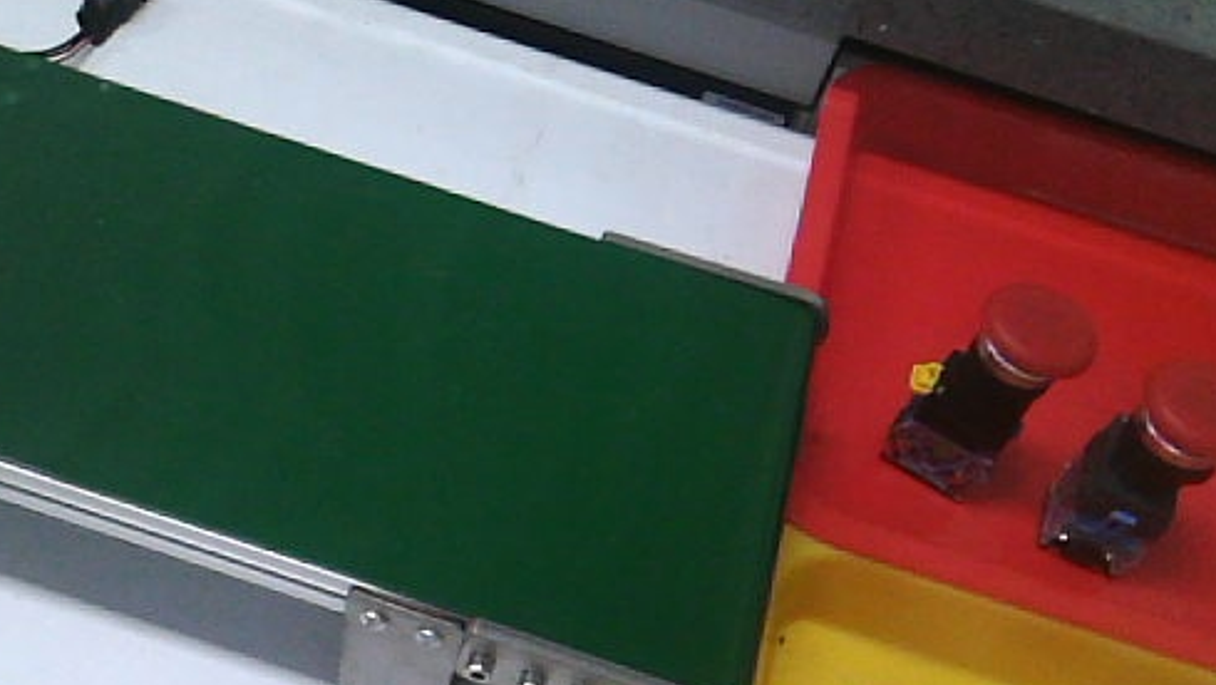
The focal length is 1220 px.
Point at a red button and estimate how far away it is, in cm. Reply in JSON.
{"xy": [1036, 328], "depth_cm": 39.5}
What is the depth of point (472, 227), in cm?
39.6
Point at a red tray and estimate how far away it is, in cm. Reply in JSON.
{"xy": [954, 192], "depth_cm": 53.8}
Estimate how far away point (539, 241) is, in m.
0.397
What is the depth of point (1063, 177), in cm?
52.3
